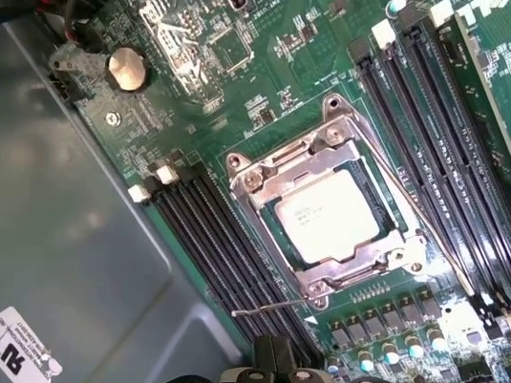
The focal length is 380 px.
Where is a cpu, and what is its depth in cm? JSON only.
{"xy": [330, 217], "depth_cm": 18.8}
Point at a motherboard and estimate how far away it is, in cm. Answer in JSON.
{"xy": [252, 102], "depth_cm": 18.4}
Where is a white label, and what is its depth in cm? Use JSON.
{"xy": [18, 353], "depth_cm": 12.7}
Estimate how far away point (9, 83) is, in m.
0.173
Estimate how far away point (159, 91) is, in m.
0.192
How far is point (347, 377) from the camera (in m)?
0.234
